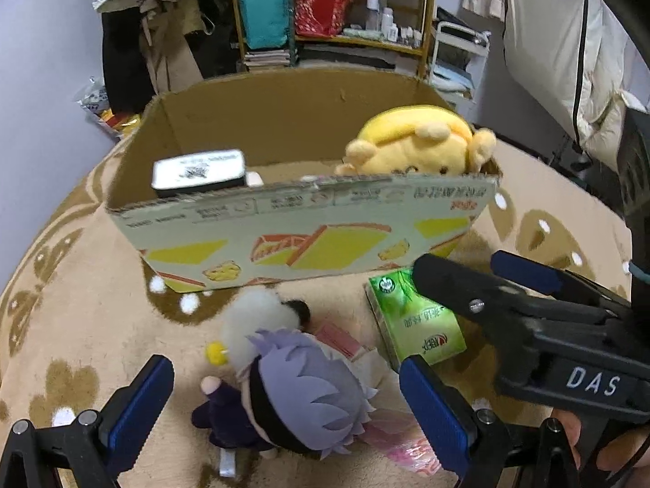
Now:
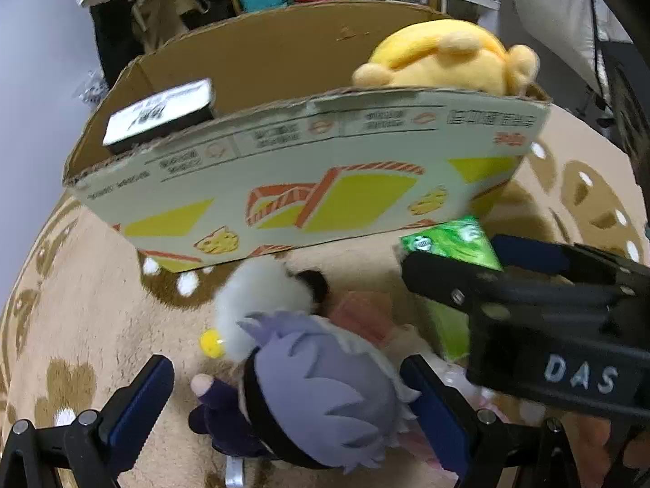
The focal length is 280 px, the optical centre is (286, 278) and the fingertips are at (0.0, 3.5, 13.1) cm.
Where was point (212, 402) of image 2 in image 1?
[218, 399]
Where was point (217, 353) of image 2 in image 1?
[220, 361]
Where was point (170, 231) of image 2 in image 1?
[187, 259]
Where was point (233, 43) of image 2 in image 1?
[248, 95]
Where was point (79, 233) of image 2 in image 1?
[85, 245]
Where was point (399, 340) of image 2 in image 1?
[364, 356]
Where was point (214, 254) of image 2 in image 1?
[216, 280]
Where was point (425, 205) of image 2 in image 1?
[391, 253]
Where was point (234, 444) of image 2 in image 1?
[233, 434]
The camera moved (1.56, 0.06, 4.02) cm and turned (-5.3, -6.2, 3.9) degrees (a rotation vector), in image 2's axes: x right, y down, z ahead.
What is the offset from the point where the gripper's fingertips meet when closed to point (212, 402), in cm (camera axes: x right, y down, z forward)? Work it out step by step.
Same point in image 1: (218, 399)
Lens distortion: large, but it has little effect on this depth
With the camera's turn undone = (218, 399) rotated by (5.3, 6.2, -3.9) degrees = (258, 371)
Disparity in x = 258 − 212 = 46 px
Pixels from centre = 258 − 286 = -28 px
Depth = (focal length × move right − pixels from centre × move ahead) / disparity = (280 × 1.56 − (-28) × 4.02) / 46 = (436.8 − (-112.56)) / 46 = 549.36 / 46 = 11.9 cm
Right of the camera ≈ -3.5 cm
Down from the camera ≈ 5.9 cm
Offset = (right, down, depth) − fingertips = (-3.5, 5.9, 11.9) − (0.0, 3.5, 13.1) = (-3.5, 2.4, -1.2) cm
Is that point where the fingertips would close? no
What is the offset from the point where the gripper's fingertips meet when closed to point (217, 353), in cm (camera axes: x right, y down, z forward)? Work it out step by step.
Same point in image 1: (220, 361)
Lens distortion: small
With the camera's turn undone = (220, 361) rotated by (5.3, 6.2, -3.9) degrees = (257, 335)
Disparity in x = 257 − 217 = 40 px
Pixels from centre = 257 − 286 = -29 px
Depth = (focal length × move right − pixels from centre × move ahead) / disparity = (280 × 1.56 − (-29) × 4.02) / 40 = (436.8 − (-116.58)) / 40 = 553.38 / 40 = 13.8 cm
Right of the camera ≈ -3.6 cm
Down from the camera ≈ 3.9 cm
Offset = (right, down, depth) − fingertips = (-3.6, 3.9, 13.8) − (0.0, 3.5, 13.1) = (-3.6, 0.4, 0.7) cm
Is that point where the fingertips would close? maybe
